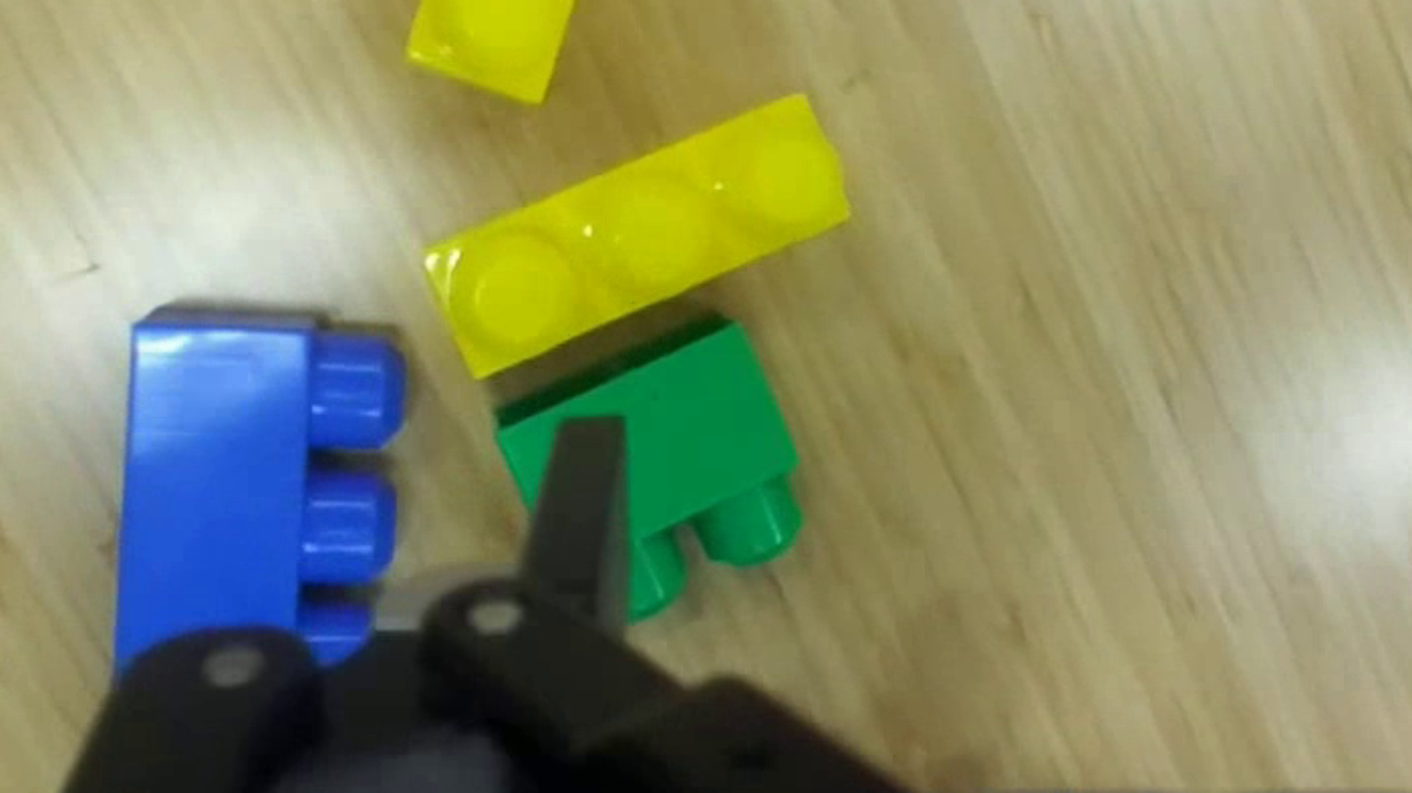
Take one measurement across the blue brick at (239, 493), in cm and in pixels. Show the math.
True span ≈ 5.7 cm
Edges: (123, 486), (393, 504)
Span in pixels = √((393 − 123)² + (504 − 486)²) = 271 px
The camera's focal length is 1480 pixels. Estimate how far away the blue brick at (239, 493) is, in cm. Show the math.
Depth = focal length × true span ÷ span in pixels = 1480 × 5.7 ÷ 271 = 31.1 cm
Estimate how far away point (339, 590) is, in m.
0.355
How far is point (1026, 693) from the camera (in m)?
0.401
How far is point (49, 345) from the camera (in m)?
0.342
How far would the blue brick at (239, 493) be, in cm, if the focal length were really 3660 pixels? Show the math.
Depth = focal length × true span ÷ span in pixels = 3660 × 5.7 ÷ 271 = 77.0 cm
